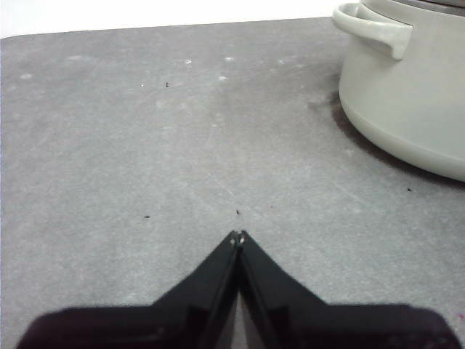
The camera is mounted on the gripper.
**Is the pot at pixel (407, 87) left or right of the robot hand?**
right

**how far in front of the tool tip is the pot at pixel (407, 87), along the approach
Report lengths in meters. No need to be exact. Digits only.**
0.14

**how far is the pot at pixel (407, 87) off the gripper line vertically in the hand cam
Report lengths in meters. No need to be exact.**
0.05 up

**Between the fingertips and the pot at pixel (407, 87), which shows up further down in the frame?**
the fingertips

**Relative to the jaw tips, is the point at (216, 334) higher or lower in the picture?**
lower

